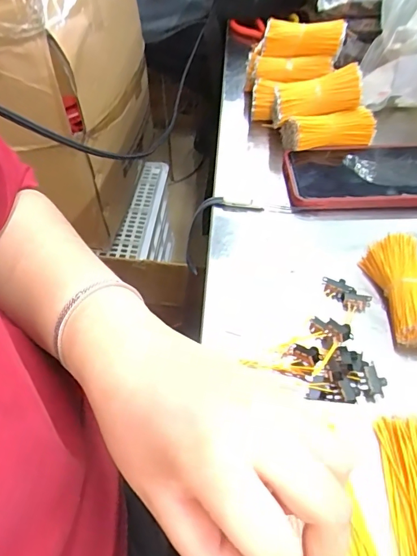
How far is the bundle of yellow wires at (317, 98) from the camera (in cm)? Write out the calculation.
Edges: (273, 105), (362, 84)
Real size ≈ 9.2 cm
Size in the image = √((362 - 273)² + (105 - 84)²) = 91 px
Focal length ≈ 420 px
Depth = focal length × real size / size in the image = 420 × 9.2 / 91 = 42.5 cm
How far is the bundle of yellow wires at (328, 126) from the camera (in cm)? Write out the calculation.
Edges: (281, 140), (376, 124)
Real size ≈ 9.8 cm
Size in the image = √((376 - 281)² + (140 - 124)²) = 96 px
Depth = focal length × real size / size in the image = 420 × 9.8 / 96 = 42.9 cm
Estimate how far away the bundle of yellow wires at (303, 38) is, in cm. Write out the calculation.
Edges: (263, 37), (344, 39)
Real size ≈ 8.9 cm
Size in the image = √((344 - 263)² + (39 - 37)²) = 81 px
Depth = focal length × real size / size in the image = 420 × 8.9 / 81 = 46.1 cm
